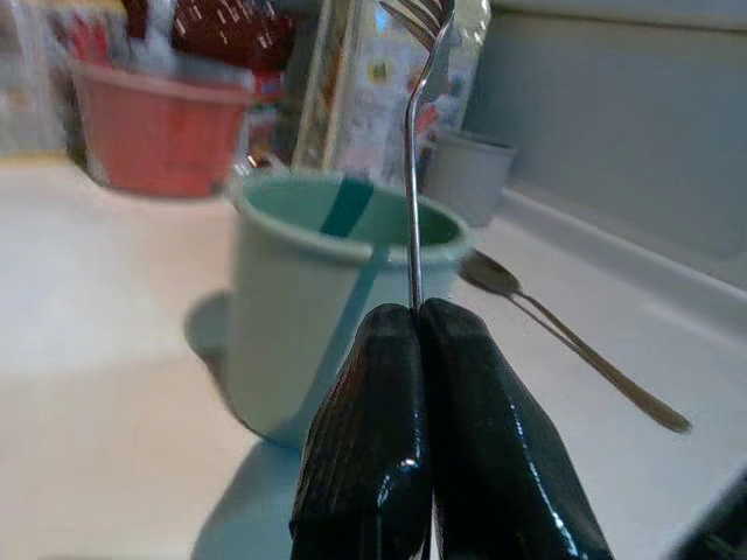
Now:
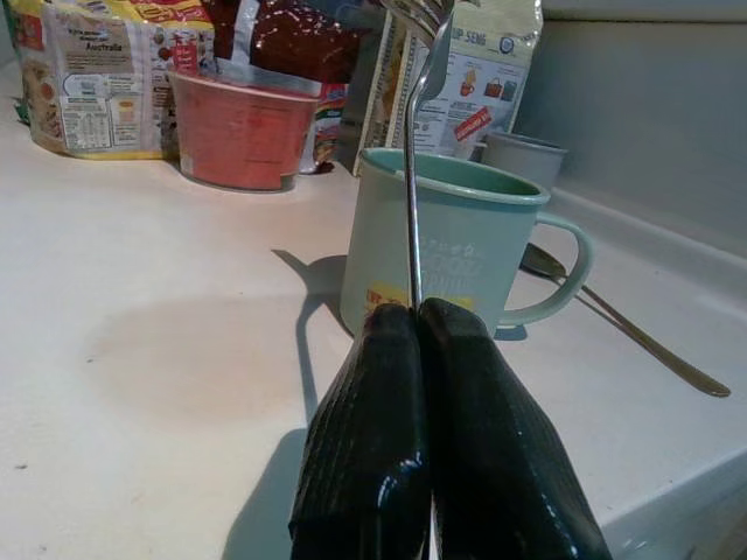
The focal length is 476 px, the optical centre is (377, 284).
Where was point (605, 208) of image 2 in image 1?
[553, 210]
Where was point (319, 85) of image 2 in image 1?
[252, 78]
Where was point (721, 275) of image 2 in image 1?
[667, 283]
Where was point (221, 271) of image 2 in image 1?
[134, 314]
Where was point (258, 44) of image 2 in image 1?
[180, 31]
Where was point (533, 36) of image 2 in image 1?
[481, 29]
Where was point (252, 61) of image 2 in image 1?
[173, 47]
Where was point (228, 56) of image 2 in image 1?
[144, 40]
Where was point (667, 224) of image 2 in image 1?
[614, 229]
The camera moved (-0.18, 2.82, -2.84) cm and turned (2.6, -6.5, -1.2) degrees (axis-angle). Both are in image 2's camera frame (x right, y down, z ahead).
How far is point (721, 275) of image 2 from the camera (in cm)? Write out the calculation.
In image 1: (667, 283)
Lens distortion: small
Without the rotation = (667, 283) rotated by (-2.6, 6.5, 1.2) degrees = (747, 313)
Shift in y = 313 − 275 = 38 px
Pixels from centre = 313 − 284 = 29 px
Depth = (focal length × move down − pixels from centre × move ahead) ÷ shift = (476 × 2.82 − 29 × (-2.84)) ÷ 38 = (1342.32 − (-82.36)) ÷ 38 = 1424.68 ÷ 38 = 37.5 cm
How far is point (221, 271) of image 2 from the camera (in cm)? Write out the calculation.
In image 1: (134, 314)
Lens distortion: small
Without the rotation = (134, 314) rotated by (-2.6, 6.5, 1.2) degrees = (197, 329)
Shift in y = 329 − 271 = 58 px
Pixels from centre = 329 − 284 = 45 px
Depth = (focal length × move down − pixels from centre × move ahead) ÷ shift = (476 × 2.82 − 45 × (-2.84)) ÷ 58 = (1342.32 − (-127.8)) ÷ 58 = 1470.12 ÷ 58 = 25.3 cm
